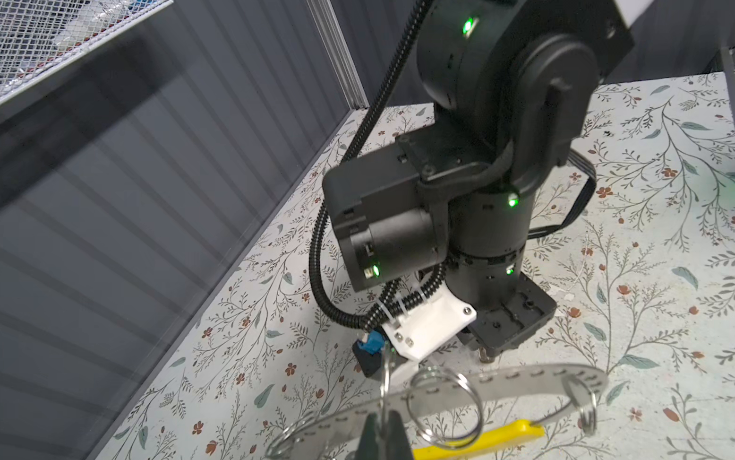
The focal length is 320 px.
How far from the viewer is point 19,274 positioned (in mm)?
422

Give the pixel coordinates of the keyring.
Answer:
(516,382)

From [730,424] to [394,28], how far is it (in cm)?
79.3

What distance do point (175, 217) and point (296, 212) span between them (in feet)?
0.693

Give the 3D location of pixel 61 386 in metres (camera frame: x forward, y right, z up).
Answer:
(0.461, -0.434, -0.209)

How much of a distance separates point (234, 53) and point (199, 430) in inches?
23.45

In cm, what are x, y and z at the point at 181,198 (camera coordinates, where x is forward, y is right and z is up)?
(57.3, -32.3, 4.9)

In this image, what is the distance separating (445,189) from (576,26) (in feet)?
0.270

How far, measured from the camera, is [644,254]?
1.139 ft

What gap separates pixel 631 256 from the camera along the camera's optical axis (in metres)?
0.351

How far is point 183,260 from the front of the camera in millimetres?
585

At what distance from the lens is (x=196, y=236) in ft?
1.973

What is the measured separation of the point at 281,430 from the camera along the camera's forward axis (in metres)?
0.378

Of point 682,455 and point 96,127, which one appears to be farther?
point 96,127

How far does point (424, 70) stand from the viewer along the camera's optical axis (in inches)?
7.06

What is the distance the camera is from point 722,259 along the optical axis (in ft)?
1.027

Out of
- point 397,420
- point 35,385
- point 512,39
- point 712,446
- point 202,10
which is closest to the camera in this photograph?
point 397,420

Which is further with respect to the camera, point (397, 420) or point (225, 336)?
point (225, 336)
